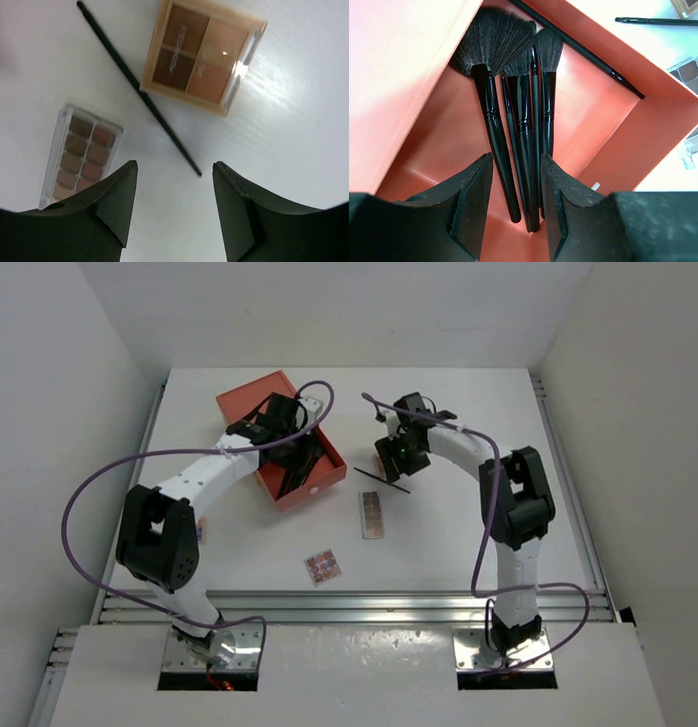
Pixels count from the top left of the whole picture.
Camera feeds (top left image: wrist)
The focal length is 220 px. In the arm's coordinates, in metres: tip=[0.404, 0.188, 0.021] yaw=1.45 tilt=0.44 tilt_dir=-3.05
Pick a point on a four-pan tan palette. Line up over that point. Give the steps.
Four-pan tan palette: at (202, 54)
Where the gripper would land: (178, 140)
Gap right in the picture ≈ 0.017 m
Gap up in the picture ≈ 0.070 m
Picture right, in the arm's axes = (cos(yaw), sin(yaw)) = (cos(1.45), sin(1.45)) = (0.121, 0.993)
Picture up, in the arm's axes = (-sin(yaw), cos(yaw)) = (-0.993, 0.121)
Move = gap right × picture right + gap up × picture up = 0.017 × (0.121, 0.993) + 0.070 × (-0.993, 0.121) = (-0.067, 0.025) m
Goal = tip + move = (0.404, 0.188) + (-0.067, 0.025) = (0.337, 0.213) m
Length of the move = √((-0.067)² + 0.025²) = 0.072 m
Lined up to begin with (within 0.02 m)? 0.072 ≥ 0.02, so no
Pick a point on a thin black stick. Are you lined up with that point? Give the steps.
Thin black stick: at (142, 95)
Where the gripper would land: (178, 140)
Gap right in the picture ≈ -0.028 m
Gap up in the picture ≈ 0.039 m
Picture right, in the arm's axes = (cos(yaw), sin(yaw)) = (cos(1.45), sin(1.45)) = (0.121, 0.993)
Picture up, in the arm's axes = (-sin(yaw), cos(yaw)) = (-0.993, 0.121)
Move = gap right × picture right + gap up × picture up = -0.028 × (0.121, 0.993) + 0.039 × (-0.993, 0.121) = (-0.042, -0.023) m
Goal = tip + move = (0.404, 0.188) + (-0.042, -0.023) = (0.362, 0.165) m
Length of the move = √((-0.042)² + (-0.023)²) = 0.048 m
Lined up (within 0.02 m)? 0.048 ≥ 0.02, so no
